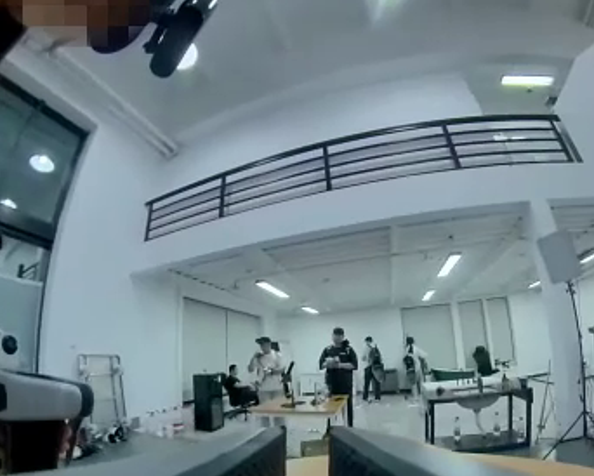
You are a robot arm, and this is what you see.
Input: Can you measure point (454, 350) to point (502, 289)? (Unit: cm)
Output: It comes to 169cm.
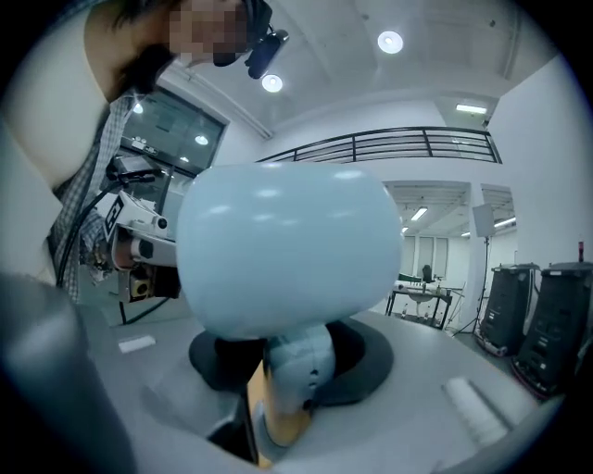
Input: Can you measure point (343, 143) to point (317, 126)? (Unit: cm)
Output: It comes to 105cm.
